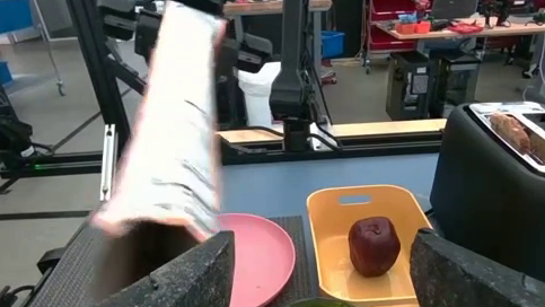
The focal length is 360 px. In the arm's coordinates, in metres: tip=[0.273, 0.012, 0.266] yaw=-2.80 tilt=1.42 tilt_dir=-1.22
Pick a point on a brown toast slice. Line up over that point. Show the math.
Brown toast slice: pixel (513, 130)
Going straight down, the gripper lands: below the picture
Gap right in the picture ≈ 0.231 m
Gap up in the picture ≈ 0.283 m
Picture right, in the arm's axes = (cos(yaw), sin(yaw)) = (cos(-2.80), sin(-2.80)) = (-0.942, -0.335)
Picture up, in the arm's axes = (-sin(yaw), cos(yaw)) = (0.335, -0.942)
Move = gap right × picture right + gap up × picture up = 0.231 × (-0.942, -0.335) + 0.283 × (0.335, -0.942) = (-0.123, -0.344) m
Goal = tip + move = (0.273, 0.012) + (-0.123, -0.344) = (0.150, -0.332) m
Length of the move = √((-0.123)² + (-0.344)²) = 0.365 m
Lined up before moving (within 0.02 m)? 0.365 ≥ 0.02, so no
